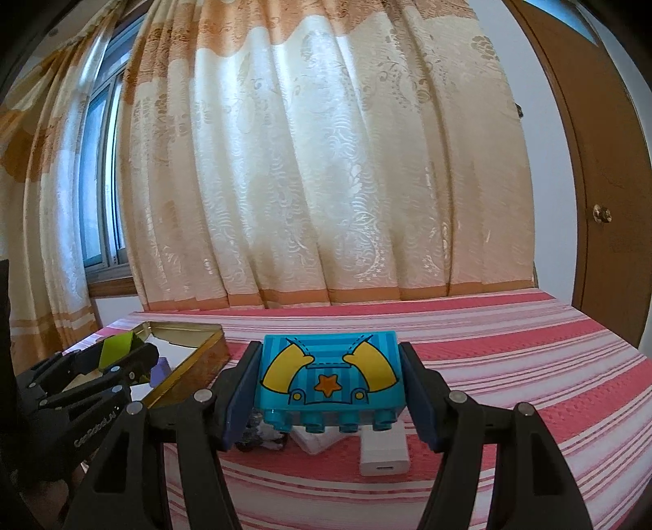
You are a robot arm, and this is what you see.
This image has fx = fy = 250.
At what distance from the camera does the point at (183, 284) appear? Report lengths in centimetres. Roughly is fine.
The distance from the camera to the point at (183, 284) is 58 centimetres.

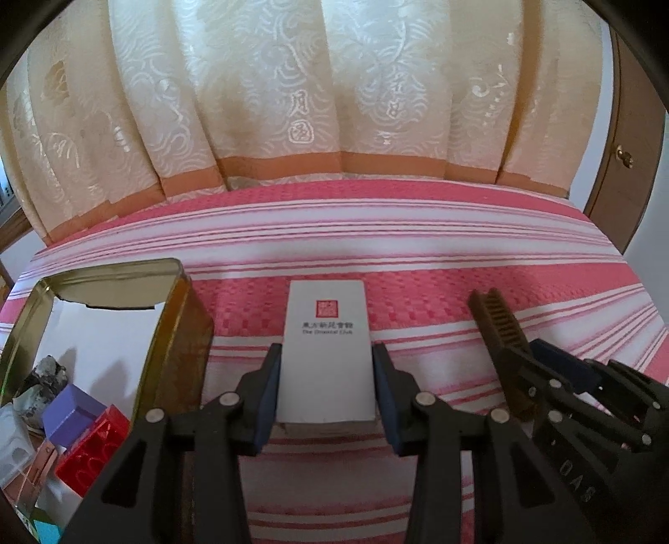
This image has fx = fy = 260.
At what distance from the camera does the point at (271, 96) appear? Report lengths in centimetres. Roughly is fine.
The distance from the camera to the point at (271, 96) is 22 centimetres.

